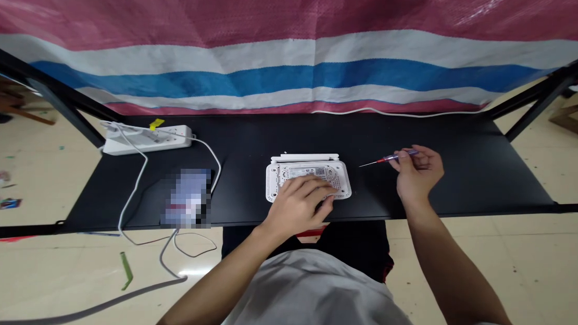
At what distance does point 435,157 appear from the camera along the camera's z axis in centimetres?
30.0

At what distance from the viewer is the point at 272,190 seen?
354 millimetres

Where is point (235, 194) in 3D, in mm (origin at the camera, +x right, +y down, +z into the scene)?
(-128, 106, 423)

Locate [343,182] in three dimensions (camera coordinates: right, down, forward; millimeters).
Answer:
(121, 58, 351)

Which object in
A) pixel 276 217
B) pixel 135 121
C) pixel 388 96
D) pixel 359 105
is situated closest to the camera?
pixel 276 217

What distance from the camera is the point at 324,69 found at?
344 millimetres

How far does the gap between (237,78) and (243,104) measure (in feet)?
0.331

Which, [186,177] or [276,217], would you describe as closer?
[276,217]

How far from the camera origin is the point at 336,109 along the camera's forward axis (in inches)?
19.15

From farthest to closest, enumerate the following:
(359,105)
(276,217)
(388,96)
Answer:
(359,105)
(388,96)
(276,217)

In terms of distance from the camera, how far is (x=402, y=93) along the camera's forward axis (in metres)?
0.402

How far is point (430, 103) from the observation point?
43.9cm

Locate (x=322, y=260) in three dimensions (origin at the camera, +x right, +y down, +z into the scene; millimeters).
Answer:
(85, 321, 398)

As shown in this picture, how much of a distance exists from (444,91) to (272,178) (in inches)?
20.04

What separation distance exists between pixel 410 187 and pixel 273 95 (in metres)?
0.415

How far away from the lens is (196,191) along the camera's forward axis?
0.429 metres

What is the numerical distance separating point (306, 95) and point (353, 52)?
15.2 cm

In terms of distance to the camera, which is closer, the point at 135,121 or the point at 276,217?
the point at 276,217

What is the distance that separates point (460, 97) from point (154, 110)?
0.854 metres

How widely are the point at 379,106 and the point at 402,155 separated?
243 millimetres

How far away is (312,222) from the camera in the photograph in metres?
0.268

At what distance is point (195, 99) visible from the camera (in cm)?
43.2
